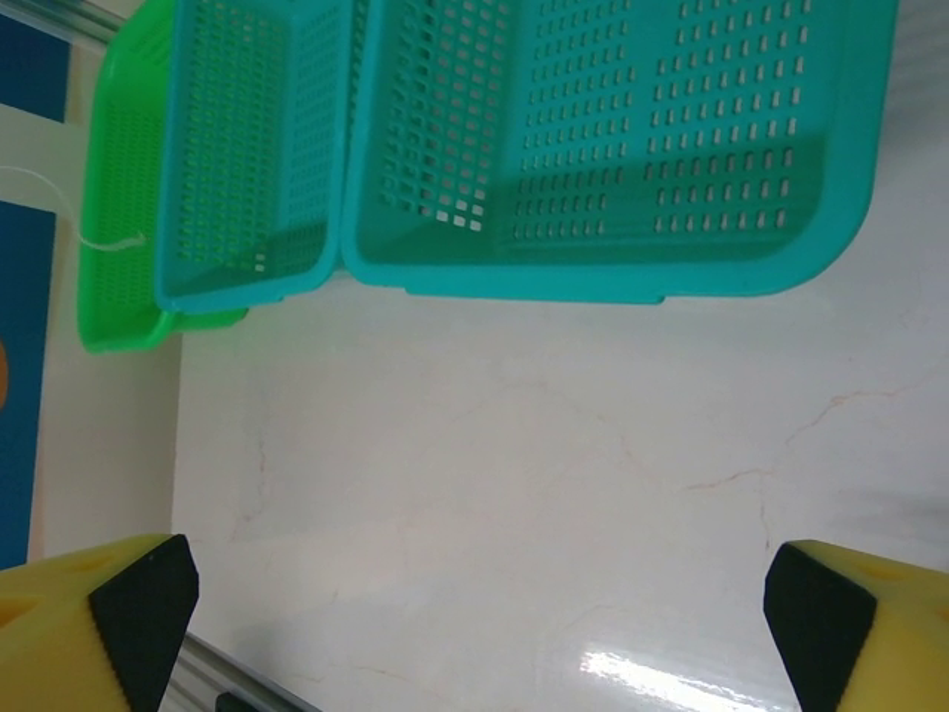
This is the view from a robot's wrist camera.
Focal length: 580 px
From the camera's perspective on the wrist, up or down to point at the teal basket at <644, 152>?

up

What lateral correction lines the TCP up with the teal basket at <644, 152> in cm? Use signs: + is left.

-9.4

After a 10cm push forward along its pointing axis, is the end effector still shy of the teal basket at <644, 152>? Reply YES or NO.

YES

